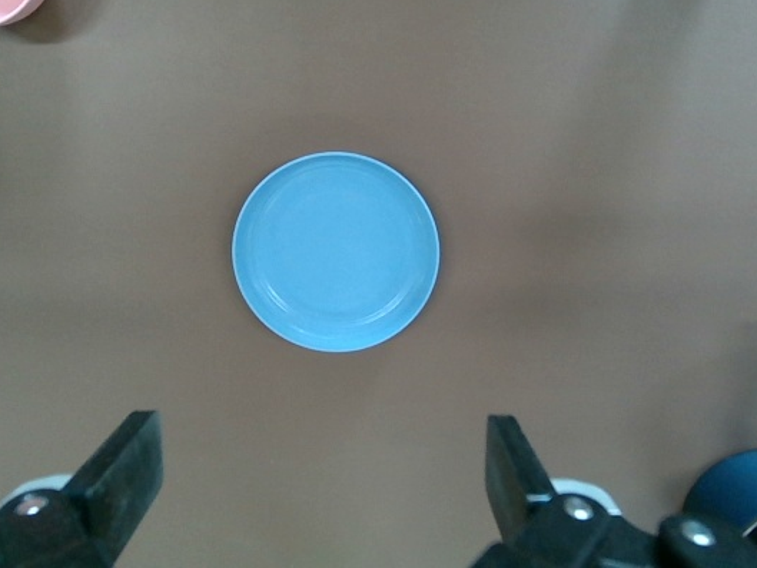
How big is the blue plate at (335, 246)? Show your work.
Physical size ≈ 19.8 cm
Edges: (233, 251), (438, 251)
Size in pixels = 438 − 233 = 205 px
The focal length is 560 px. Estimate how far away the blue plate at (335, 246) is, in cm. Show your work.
Distance from the camera = focal length × physical size / size in pixels = 560 × 19.8 / 205 = 54.1 cm
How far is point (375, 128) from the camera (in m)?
0.53
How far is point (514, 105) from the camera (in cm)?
52.3
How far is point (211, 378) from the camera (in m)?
0.58
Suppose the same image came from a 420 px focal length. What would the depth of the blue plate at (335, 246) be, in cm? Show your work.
Distance from the camera = focal length × physical size / size in pixels = 420 × 19.8 / 205 = 40.6 cm
